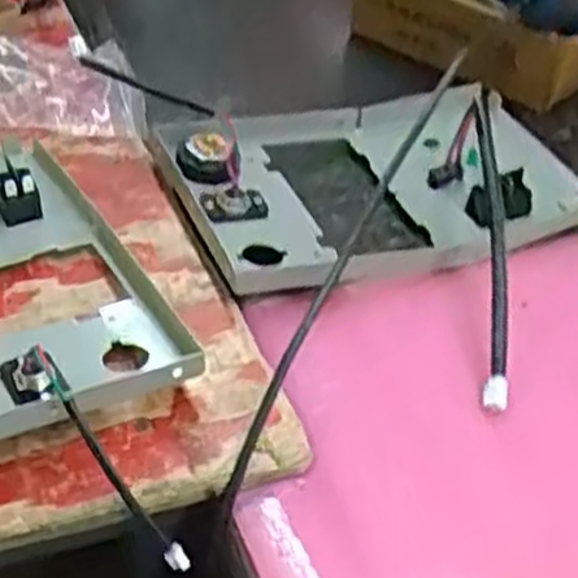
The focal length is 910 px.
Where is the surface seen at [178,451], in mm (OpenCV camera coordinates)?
(-50, 73, 406)

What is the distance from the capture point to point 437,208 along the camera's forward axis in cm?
57.7

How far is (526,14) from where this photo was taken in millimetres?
630

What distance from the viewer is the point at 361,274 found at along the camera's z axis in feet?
1.665

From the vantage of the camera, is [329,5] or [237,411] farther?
[329,5]

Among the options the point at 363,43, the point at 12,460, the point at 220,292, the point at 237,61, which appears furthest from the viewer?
the point at 237,61

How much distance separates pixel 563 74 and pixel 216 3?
0.343m

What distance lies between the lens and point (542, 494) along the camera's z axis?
41.7cm

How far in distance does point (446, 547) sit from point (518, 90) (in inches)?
14.77

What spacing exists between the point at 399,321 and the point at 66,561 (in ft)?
0.959

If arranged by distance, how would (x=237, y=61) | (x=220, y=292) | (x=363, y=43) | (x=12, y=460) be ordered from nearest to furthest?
(x=12, y=460)
(x=220, y=292)
(x=363, y=43)
(x=237, y=61)

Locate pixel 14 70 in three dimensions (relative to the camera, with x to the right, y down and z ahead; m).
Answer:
(-0.173, -0.135, 0.588)

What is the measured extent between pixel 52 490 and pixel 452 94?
39.0cm

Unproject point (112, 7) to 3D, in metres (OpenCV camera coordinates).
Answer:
(-0.148, -0.226, 0.787)

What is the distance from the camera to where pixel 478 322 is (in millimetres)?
502

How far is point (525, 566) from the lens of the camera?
1.265 feet

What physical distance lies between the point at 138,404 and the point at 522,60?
0.377 metres

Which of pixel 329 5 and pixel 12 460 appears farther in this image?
pixel 329 5

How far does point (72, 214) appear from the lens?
51.6cm

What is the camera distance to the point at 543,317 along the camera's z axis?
0.512 metres

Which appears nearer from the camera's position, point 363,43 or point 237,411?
point 237,411

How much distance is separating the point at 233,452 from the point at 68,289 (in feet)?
0.480

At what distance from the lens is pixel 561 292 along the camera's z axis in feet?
1.740
